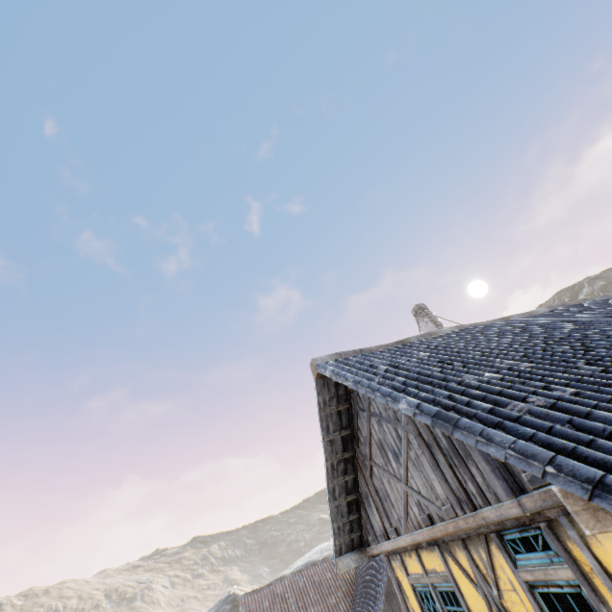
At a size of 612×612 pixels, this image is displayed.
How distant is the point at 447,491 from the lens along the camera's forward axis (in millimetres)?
3653

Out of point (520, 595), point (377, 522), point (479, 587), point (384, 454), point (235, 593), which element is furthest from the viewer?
point (235, 593)

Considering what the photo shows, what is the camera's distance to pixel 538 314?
7.46 m

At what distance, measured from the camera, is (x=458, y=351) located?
4.85 m

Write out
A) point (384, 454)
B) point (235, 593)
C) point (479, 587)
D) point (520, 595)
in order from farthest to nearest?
point (235, 593) → point (384, 454) → point (479, 587) → point (520, 595)

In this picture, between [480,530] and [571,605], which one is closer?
[571,605]

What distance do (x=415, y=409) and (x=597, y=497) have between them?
1.45 meters

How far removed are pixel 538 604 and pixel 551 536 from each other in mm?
934

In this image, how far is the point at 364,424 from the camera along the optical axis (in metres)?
5.64

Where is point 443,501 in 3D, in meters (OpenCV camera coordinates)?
(1.72, 2.46, 3.83)

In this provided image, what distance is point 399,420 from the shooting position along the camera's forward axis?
4.48 metres

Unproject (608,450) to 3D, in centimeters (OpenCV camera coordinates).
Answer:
(183, 88, 185)

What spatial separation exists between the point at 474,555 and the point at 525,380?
245 cm

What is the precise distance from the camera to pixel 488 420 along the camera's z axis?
243 cm

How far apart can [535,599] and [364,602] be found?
17.2m

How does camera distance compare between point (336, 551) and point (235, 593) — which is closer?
point (336, 551)

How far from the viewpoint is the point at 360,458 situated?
595 cm

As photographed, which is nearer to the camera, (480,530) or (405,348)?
(480,530)

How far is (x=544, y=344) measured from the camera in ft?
14.3

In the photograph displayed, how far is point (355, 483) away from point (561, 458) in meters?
5.38

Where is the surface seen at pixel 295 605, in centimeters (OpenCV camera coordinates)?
(-53, 1698, 1726)

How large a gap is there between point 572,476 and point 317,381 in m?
4.31

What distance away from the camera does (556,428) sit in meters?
2.14
